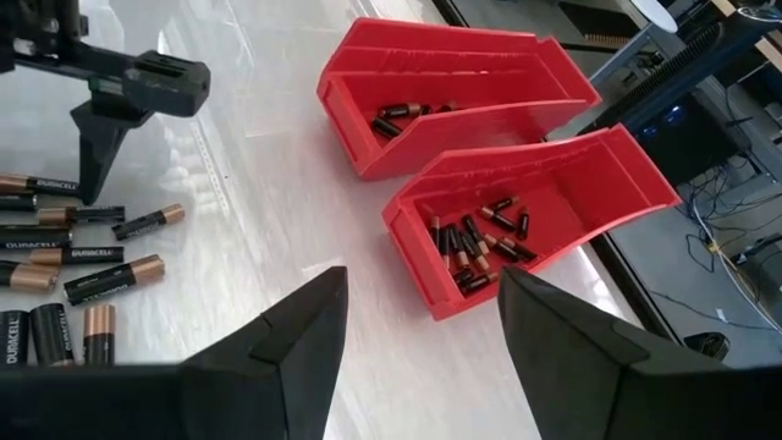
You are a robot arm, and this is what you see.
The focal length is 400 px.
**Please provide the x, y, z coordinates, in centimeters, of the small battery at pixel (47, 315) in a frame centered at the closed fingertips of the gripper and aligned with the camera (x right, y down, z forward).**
(-18.9, 3.3, 9.6)

